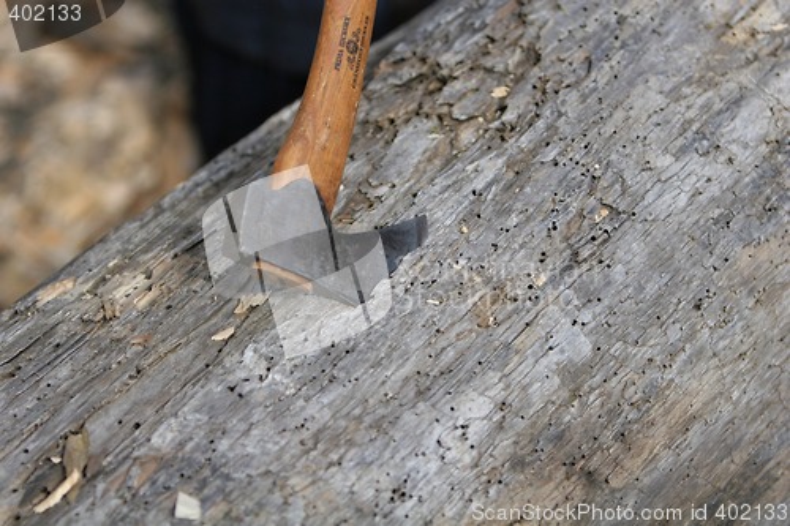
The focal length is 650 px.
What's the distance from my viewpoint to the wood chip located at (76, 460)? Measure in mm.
377 millimeters from the camera.
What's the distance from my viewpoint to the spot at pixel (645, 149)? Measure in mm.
471 millimeters from the camera.
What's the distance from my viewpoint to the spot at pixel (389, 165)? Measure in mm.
490 millimeters from the camera.
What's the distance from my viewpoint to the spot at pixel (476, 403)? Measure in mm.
398 millimeters from the camera.
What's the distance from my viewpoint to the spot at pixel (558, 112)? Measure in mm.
489 millimeters from the camera.
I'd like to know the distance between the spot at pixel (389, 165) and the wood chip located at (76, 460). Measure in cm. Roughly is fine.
Around 29 centimeters.
